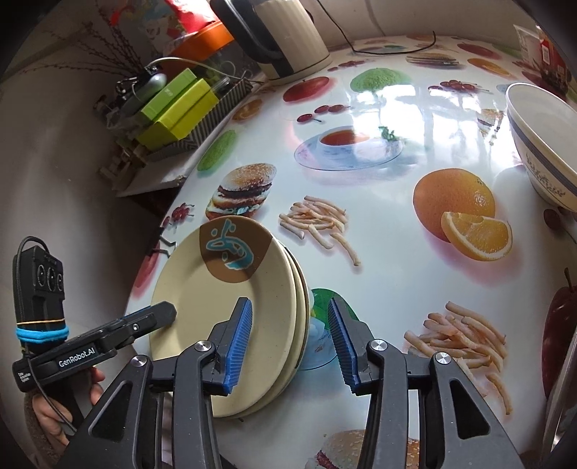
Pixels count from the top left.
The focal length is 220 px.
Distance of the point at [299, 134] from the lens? 235 mm
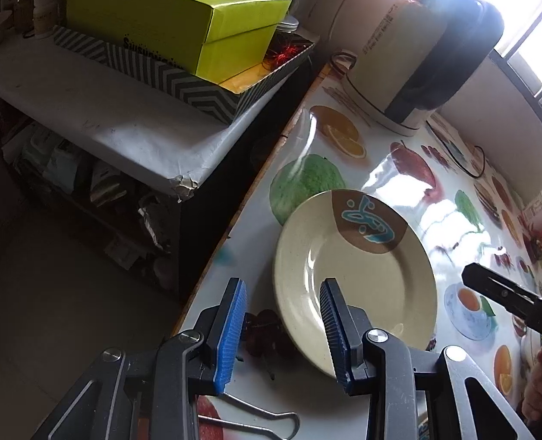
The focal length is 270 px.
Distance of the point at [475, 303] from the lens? 231 mm
